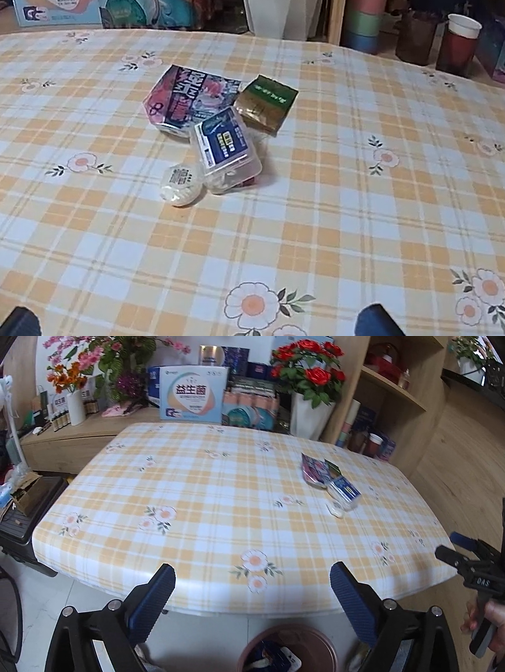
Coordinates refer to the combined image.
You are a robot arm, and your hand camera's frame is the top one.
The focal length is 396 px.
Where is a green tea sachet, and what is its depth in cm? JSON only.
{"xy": [268, 101], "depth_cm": 44.6}
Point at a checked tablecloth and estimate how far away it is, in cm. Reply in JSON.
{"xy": [328, 239], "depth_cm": 31.7}
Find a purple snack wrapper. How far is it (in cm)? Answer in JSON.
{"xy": [190, 98], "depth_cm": 43.5}
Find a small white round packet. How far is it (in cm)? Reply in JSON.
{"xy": [182, 185], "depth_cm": 34.6}
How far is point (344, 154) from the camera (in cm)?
39.4
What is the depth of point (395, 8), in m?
0.68
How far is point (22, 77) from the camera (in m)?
0.55
